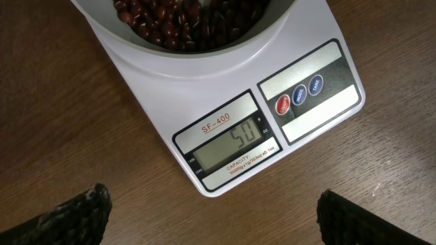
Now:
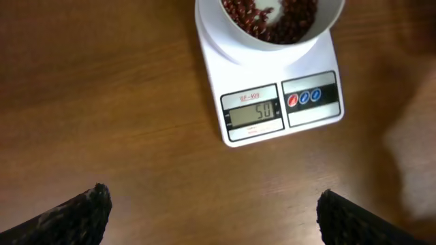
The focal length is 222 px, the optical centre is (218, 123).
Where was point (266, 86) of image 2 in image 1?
[235, 100]
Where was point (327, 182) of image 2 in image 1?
[363, 193]
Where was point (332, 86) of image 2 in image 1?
[338, 64]
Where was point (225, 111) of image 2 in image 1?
[186, 155]
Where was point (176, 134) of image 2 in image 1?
[136, 198]
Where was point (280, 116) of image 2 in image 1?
[270, 134]
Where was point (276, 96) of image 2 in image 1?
[257, 108]
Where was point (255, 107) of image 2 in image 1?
[230, 133]
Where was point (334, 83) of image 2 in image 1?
[341, 57]
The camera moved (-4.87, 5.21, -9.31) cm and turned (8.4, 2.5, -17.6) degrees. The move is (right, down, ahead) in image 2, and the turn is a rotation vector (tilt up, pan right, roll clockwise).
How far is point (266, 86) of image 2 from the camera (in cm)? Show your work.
Match in image 1: (235, 100)
Lens distortion: small
Without the rotation = (235, 100) rotated by (-8.4, -2.5, 17.6) degrees = (227, 137)
Shift in y = 137 − 86 = 51 px
Pixels from centre = 137 − 123 = 14 px
Depth = (focal length × move down − pixels from centre × move ahead) / shift = (222 × 5.21 − 14 × (-9.31)) / 51 = (1156.62 − (-130.34)) / 51 = 1286.96 / 51 = 25.2 cm
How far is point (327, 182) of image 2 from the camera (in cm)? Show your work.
Match in image 1: (363, 193)
Lens distortion: small
Without the rotation = (363, 193) rotated by (-8.4, -2.5, 17.6) degrees = (326, 270)
Shift in y = 270 − 182 = 88 px
Pixels from centre = 270 − 123 = 147 px
Depth = (focal length × move down − pixels from centre × move ahead) / shift = (222 × 5.21 − 147 × (-9.31)) / 88 = (1156.62 − (-1368.57)) / 88 = 2525.19 / 88 = 28.7 cm
